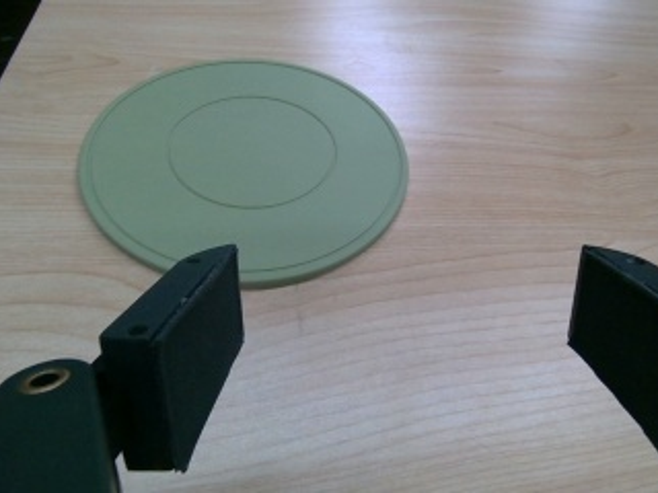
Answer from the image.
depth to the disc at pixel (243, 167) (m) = 0.22
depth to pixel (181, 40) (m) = 0.29
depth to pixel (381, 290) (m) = 0.19
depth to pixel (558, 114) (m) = 0.28
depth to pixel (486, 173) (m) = 0.24
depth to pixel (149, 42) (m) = 0.29
